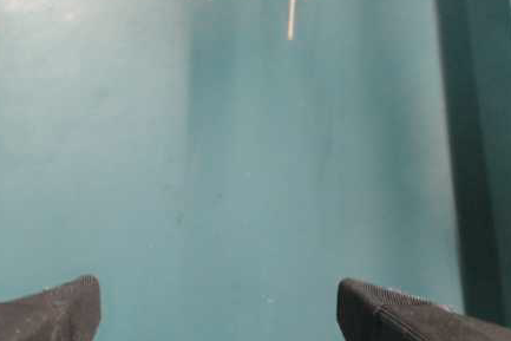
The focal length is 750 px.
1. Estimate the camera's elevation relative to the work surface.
Approximately 24 cm.
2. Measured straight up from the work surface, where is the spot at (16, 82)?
Approximately 0 cm.
